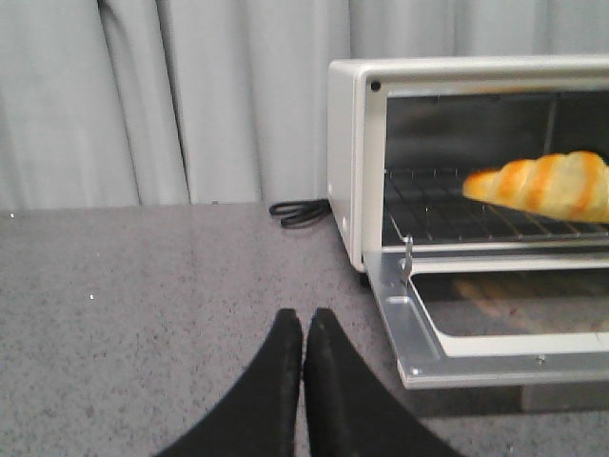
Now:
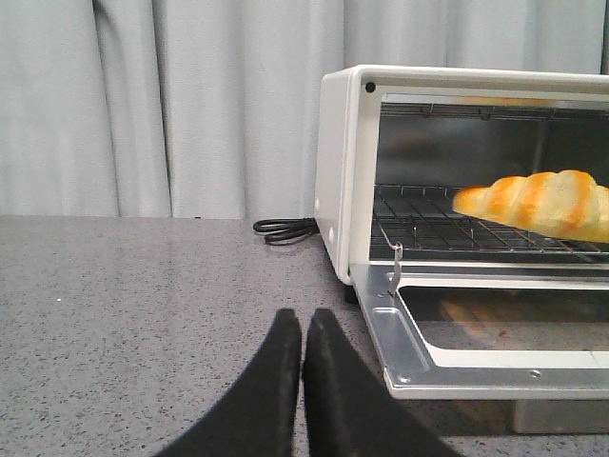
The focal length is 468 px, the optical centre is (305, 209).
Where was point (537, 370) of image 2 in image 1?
[543, 356]
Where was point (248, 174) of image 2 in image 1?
[261, 158]
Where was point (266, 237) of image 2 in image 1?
[282, 221]
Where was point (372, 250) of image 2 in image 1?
[384, 237]
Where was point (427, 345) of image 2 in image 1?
[438, 333]
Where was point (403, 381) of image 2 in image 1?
[415, 373]
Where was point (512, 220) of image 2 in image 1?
[521, 204]
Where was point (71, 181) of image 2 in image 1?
[92, 174]
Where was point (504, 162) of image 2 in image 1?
[515, 137]
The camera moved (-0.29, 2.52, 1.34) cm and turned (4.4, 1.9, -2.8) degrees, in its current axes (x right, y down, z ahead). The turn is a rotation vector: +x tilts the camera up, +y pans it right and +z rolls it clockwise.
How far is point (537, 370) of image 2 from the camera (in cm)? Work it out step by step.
In image 1: (543, 356)
Lens distortion: small
Corrected for the turn = (543, 356) rotated by (-4.4, -1.9, 2.8) degrees = (522, 405)
Disparity in y = 405 - 370 = 35 px
Pixels from centre = 405 - 209 = 196 px
Depth = (focal length * move down - pixels from centre * move ahead) / disparity = (468 * 2.52 - 196 * 1.34) / 35 = (1179.36 - 262.64) / 35 = 916.72 / 35 = 26.2 cm
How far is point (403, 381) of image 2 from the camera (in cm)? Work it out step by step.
In image 1: (415, 373)
Lens distortion: small
Corrected for the turn = (415, 373) rotated by (-4.4, -1.9, 2.8) degrees = (393, 418)
Disparity in y = 418 - 381 = 37 px
Pixels from centre = 418 - 209 = 209 px
Depth = (focal length * move down - pixels from centre * move ahead) / disparity = (468 * 2.52 - 209 * 1.34) / 37 = (1179.36 - 280.06) / 37 = 899.3 / 37 = 24.3 cm
